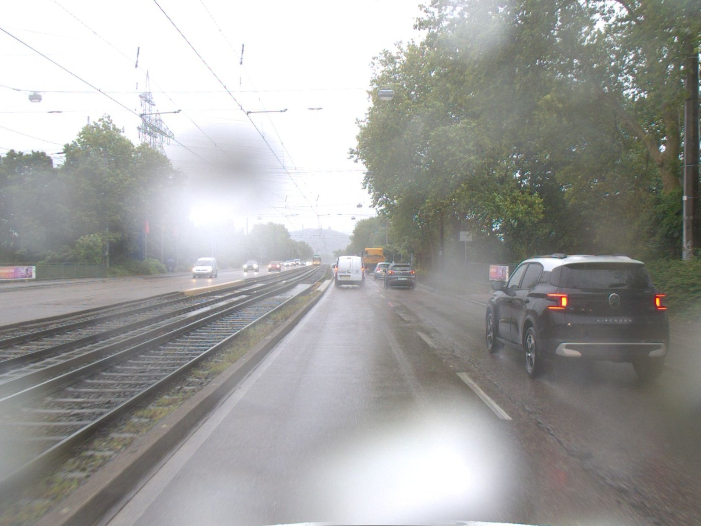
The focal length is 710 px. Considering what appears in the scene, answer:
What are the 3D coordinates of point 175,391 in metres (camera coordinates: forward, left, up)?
(9.54, 2.33, -1.63)

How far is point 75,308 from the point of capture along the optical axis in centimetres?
2356

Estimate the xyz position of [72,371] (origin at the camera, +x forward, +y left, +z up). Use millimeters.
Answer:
(11555, 4465, -1659)

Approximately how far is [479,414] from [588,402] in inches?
65.5

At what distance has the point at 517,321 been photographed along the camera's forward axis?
858 centimetres

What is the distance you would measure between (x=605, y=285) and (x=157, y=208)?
6819cm

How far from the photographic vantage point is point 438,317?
1939 cm

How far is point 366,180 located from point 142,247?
31.1 m

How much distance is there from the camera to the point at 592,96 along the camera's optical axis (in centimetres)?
2642

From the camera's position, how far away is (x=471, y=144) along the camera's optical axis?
5044 centimetres

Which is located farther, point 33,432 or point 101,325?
point 101,325

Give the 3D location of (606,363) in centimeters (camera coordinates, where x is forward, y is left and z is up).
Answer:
(828, -302, -113)

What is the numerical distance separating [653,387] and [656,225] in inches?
510

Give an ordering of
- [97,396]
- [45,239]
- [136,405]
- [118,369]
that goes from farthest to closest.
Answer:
[45,239] > [118,369] > [97,396] > [136,405]

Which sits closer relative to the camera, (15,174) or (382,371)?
(382,371)

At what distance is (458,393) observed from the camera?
321 inches

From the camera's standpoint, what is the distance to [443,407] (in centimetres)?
738

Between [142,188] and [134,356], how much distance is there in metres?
60.2

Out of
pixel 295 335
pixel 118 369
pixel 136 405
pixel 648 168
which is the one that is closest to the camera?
pixel 136 405

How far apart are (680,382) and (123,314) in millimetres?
17981

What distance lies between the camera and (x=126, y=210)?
228ft

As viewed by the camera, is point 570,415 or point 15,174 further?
point 15,174

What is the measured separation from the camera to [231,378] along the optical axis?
849 centimetres
